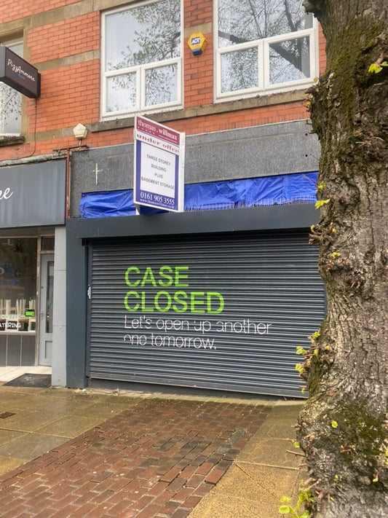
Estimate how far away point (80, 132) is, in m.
7.641
